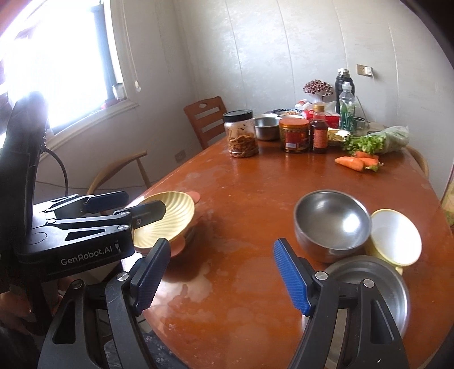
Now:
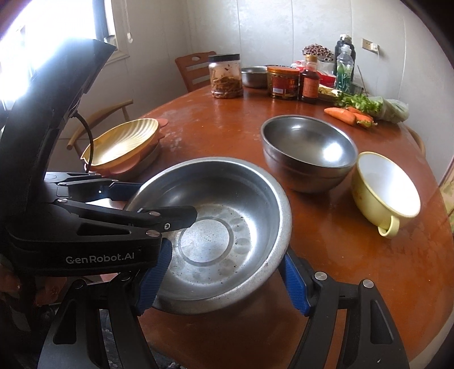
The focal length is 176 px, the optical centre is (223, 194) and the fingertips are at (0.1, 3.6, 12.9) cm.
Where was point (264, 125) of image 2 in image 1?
[296, 208]
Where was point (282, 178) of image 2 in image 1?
[311, 254]
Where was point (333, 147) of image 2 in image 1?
[351, 217]
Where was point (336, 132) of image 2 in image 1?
[353, 202]
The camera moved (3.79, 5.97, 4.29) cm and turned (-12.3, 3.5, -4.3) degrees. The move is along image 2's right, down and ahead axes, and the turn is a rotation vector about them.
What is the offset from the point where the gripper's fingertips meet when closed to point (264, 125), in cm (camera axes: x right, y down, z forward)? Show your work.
Match in image 1: (296, 208)
Lens distortion: too large to triangulate
Estimated depth ≈ 19.0 cm
Right of the camera ≈ 4.8 cm
Down from the camera ≈ -8.0 cm
Offset = (right, down, depth) − fingertips = (4.8, -8.0, 19.0) − (0.1, 3.6, 12.9) = (4.7, -11.6, 6.1) cm
Would the fingertips close on that exact spot? no
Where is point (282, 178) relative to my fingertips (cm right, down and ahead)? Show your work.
Match in image 1: (311, 254)
Lens distortion: too large to triangulate
Estimated depth ≈ 18.3 cm
Right of the camera ≈ 6.4 cm
Down from the camera ≈ -1.7 cm
Offset = (right, down, depth) − fingertips = (6.4, -1.7, 18.3) − (0.1, 3.6, 12.9) = (6.3, -5.3, 5.4) cm
Would the fingertips close on that exact spot? no
